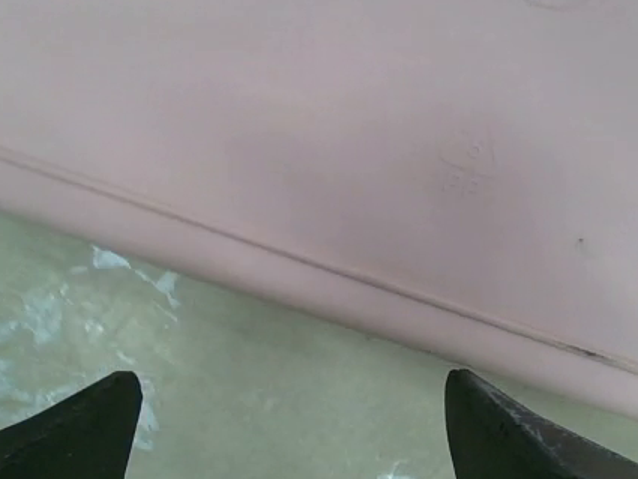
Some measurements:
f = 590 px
farther from lens, point (x=494, y=461) or point (x=446, y=413): Point (x=446, y=413).
farther from viewpoint point (x=81, y=398) vs point (x=135, y=457): Point (x=135, y=457).
d(point (x=446, y=413), point (x=135, y=457)): 5.6 inches.
